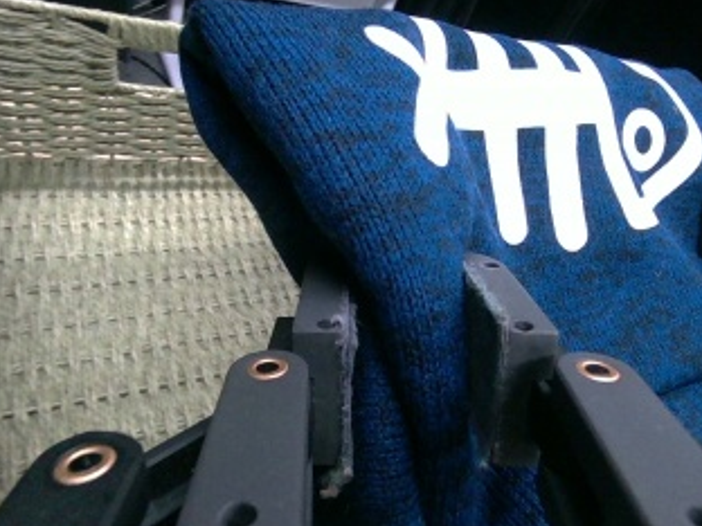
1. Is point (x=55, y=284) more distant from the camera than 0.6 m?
no
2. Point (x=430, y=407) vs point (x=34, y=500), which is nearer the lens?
point (x=34, y=500)
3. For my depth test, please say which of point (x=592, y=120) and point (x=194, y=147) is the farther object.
point (x=194, y=147)
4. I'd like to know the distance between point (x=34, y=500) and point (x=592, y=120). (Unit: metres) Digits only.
0.172
